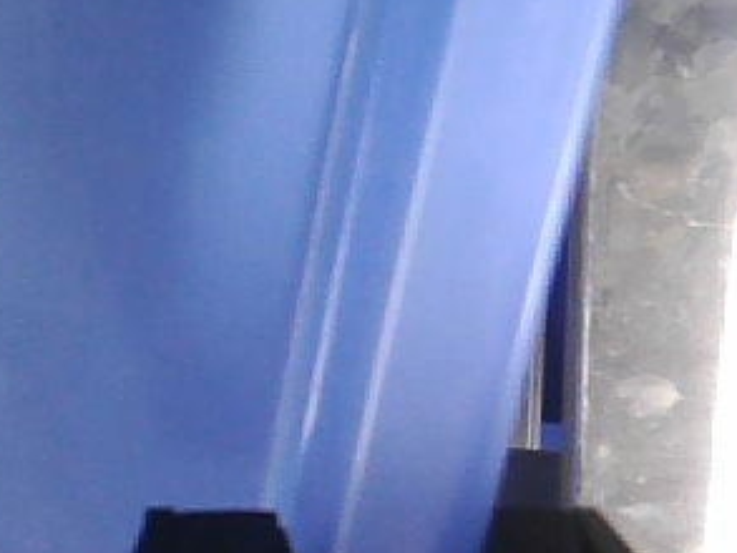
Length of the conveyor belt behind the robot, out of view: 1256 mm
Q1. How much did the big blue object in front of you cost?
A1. Can't tell from the photo.

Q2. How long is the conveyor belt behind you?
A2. The conveyor belt is 1256 mm long.

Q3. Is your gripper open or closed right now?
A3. It's open.

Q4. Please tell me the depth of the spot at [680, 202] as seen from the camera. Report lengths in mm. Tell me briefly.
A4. The depth is 239 mm.

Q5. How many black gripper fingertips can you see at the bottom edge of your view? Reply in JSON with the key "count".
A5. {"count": 2}

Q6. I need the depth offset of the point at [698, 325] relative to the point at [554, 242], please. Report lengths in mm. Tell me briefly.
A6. 132 mm behind.

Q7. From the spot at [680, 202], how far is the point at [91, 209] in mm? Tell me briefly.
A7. It comes to 121 mm.

